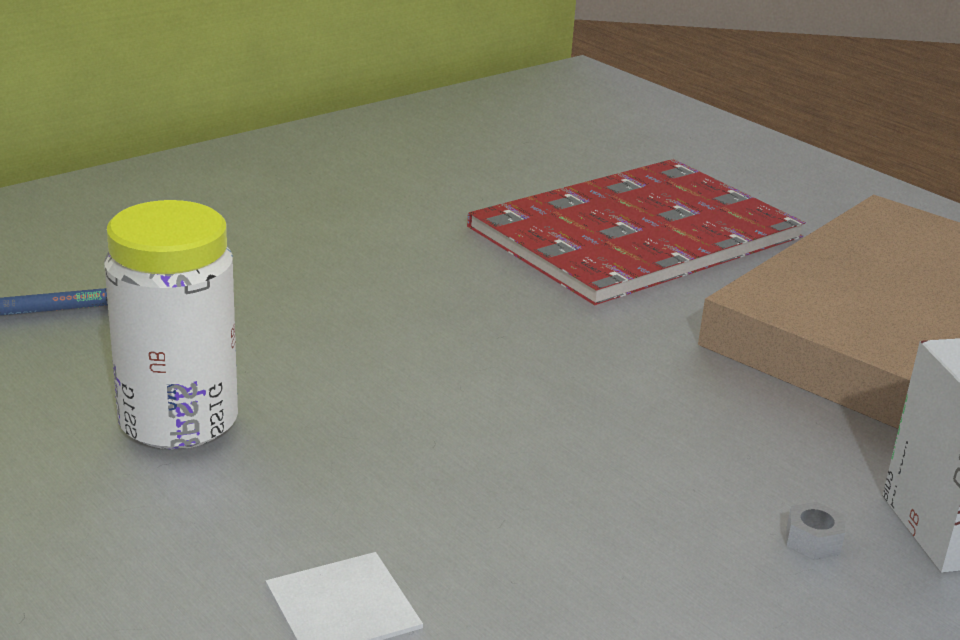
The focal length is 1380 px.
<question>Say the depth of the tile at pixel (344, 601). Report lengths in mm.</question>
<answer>613 mm</answer>
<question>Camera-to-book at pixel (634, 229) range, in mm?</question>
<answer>954 mm</answer>
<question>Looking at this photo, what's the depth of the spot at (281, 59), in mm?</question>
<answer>1132 mm</answer>
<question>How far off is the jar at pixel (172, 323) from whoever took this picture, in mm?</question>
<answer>671 mm</answer>
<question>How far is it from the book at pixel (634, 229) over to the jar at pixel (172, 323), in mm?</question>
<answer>388 mm</answer>
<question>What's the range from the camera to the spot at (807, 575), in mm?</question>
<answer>651 mm</answer>
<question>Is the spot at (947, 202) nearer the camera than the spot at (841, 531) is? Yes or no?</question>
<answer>no</answer>
